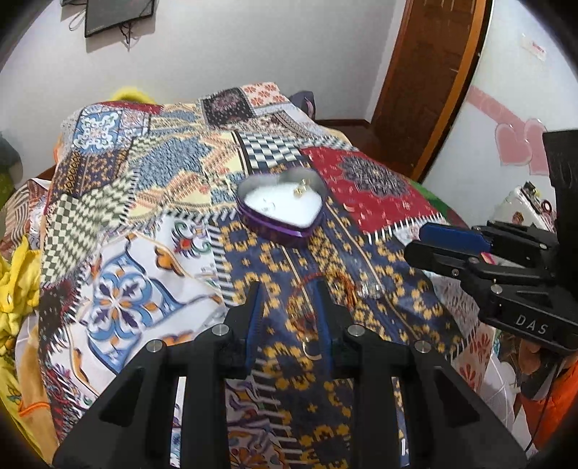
<question>Width of the heart-shaped tin box please. Roughly is fine. Tell me briefly.</question>
<answer>Roughly 9 centimetres.</answer>
<question>Which one is closer up, the heart-shaped tin box or the patchwork bedspread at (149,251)? Tell me briefly.</question>
<answer>The patchwork bedspread, by the look of it.</answer>
